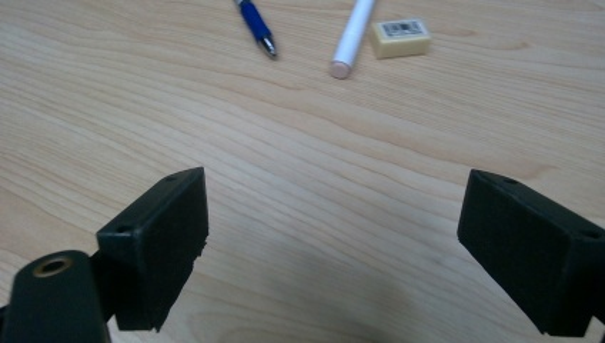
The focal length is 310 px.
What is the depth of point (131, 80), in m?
0.191
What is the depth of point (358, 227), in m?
0.137
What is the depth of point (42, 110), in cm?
17.9
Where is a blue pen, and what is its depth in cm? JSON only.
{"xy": [256, 23], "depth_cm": 20.4}
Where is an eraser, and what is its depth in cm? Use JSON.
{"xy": [401, 37], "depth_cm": 18.7}
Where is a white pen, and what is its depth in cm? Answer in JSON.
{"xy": [351, 37], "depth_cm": 19.1}
